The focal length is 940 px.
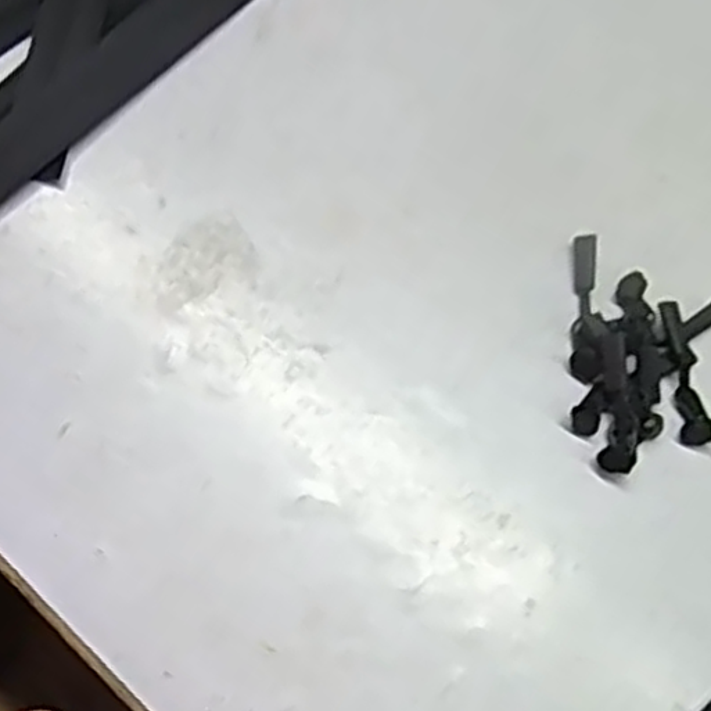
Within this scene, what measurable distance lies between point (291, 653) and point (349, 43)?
0.282 metres

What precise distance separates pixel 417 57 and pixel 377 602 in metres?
0.255

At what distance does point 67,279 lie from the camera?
397mm

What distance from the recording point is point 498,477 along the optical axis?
38.9 centimetres

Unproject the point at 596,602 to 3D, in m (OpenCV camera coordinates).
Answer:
(0.093, 0.097, 0.375)

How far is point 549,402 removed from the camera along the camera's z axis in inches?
15.78

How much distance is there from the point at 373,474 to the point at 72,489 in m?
0.122

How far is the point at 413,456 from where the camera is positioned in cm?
38.8

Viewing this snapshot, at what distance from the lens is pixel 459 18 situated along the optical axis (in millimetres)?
473

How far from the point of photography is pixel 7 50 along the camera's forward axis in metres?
0.432

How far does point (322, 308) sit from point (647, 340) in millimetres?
135

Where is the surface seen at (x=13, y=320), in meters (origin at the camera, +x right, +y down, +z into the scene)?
(-0.146, -0.015, 0.388)

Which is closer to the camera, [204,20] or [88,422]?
[88,422]

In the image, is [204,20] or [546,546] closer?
[546,546]

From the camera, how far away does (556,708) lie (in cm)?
36.2

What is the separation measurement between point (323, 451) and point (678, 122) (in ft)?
0.747

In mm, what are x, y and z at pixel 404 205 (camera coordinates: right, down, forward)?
(20, -65, 432)

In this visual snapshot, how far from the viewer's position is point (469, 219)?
434 millimetres

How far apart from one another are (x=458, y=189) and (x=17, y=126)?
0.200 meters

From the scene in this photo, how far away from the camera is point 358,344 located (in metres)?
0.404
